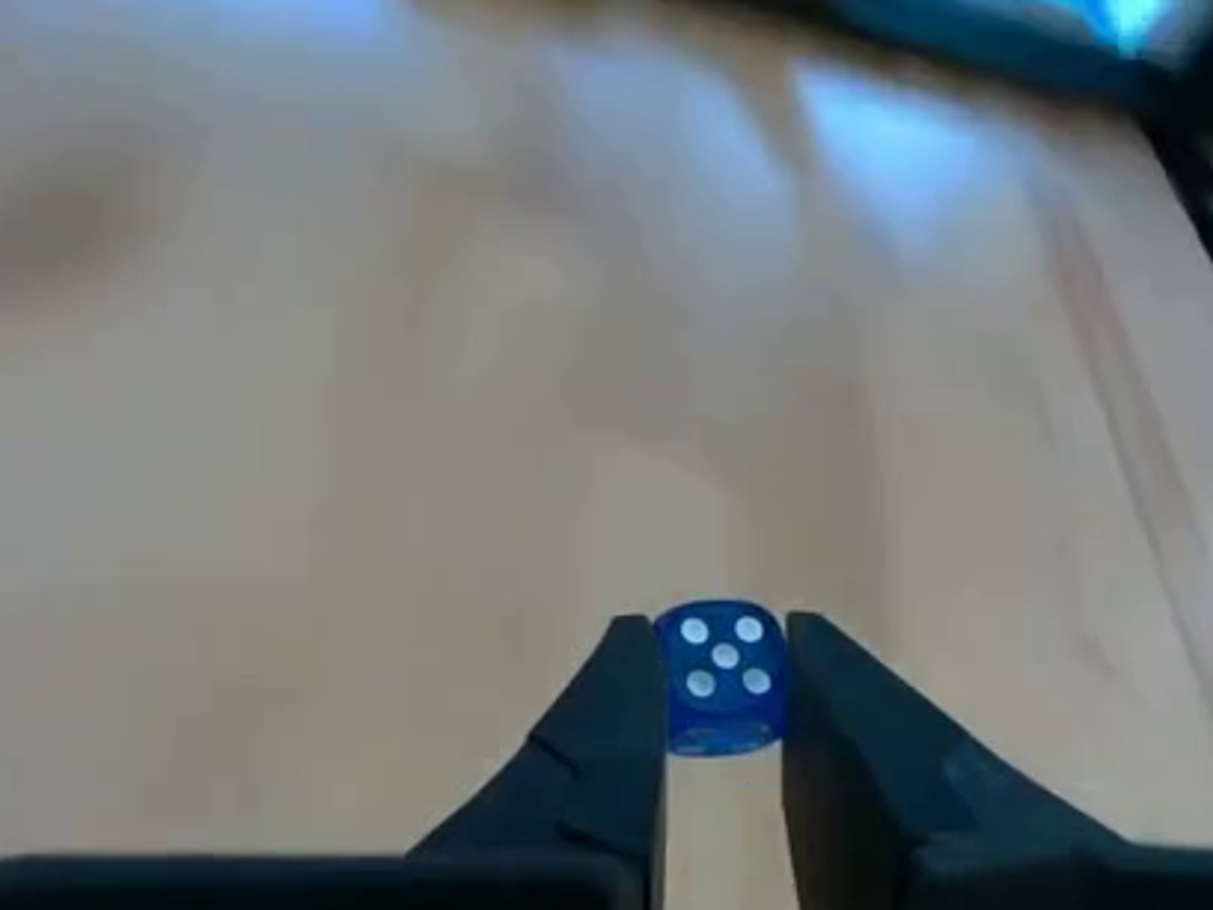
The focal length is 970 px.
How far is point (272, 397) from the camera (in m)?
0.28
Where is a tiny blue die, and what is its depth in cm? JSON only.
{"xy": [723, 679], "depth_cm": 9.9}
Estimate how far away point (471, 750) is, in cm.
22.4
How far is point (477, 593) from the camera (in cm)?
25.1
